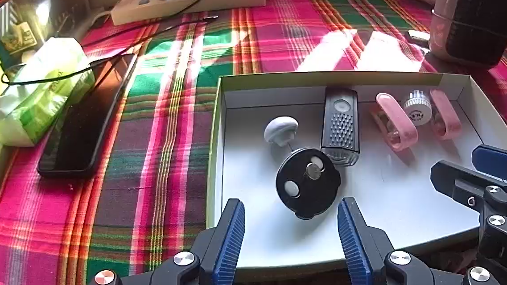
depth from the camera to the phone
roughly 21.3 cm
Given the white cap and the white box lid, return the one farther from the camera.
the white cap
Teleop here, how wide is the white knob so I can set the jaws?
roughly 2.2 cm
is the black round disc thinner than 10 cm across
yes
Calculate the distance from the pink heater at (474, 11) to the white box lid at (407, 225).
roughly 25.4 cm
